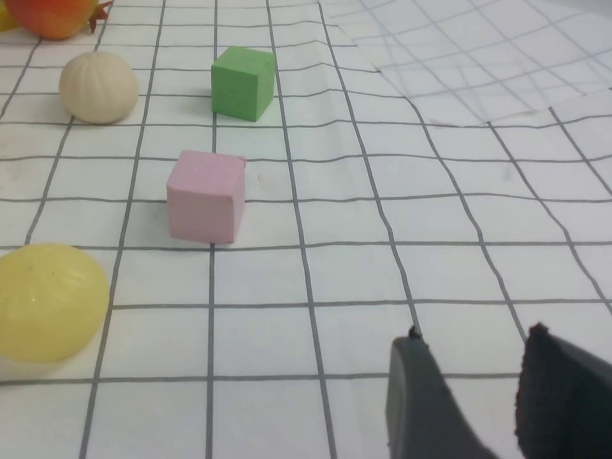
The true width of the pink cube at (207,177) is 4.0cm.
